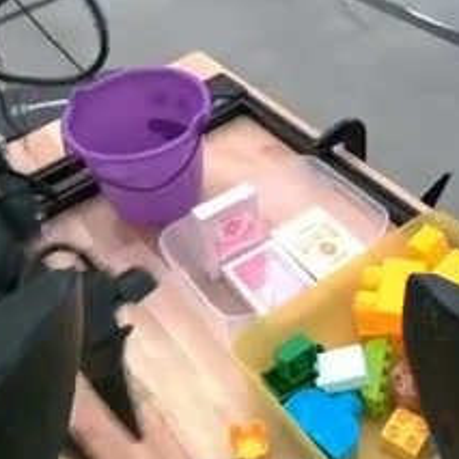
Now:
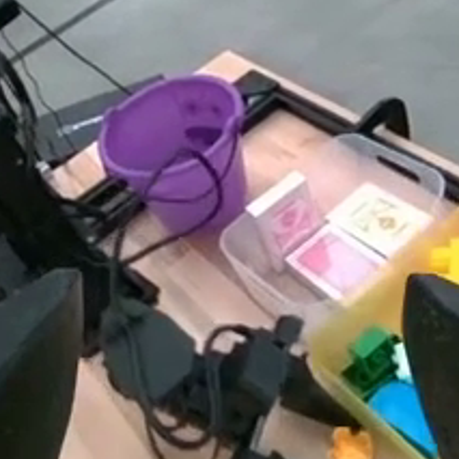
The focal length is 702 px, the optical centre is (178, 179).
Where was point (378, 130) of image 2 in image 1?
[336, 148]
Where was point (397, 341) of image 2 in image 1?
[324, 350]
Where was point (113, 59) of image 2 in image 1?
[79, 44]
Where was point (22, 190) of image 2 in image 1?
moved
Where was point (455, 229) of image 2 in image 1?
[390, 250]
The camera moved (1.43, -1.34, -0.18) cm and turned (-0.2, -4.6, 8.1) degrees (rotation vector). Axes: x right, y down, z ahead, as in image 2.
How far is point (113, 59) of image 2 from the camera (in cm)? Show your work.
In image 1: (79, 44)
Lens distortion: small
Corrected for the turn = (79, 44) rotated by (0.2, 4.6, -8.1) degrees = (118, 54)
Disparity in x = 118 - 113 = 5 px, too small to triangulate
Depth: about 298.9 cm
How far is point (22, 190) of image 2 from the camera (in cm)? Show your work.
In image 1: it moved, so can't triangulate
Depth: about 53.4 cm
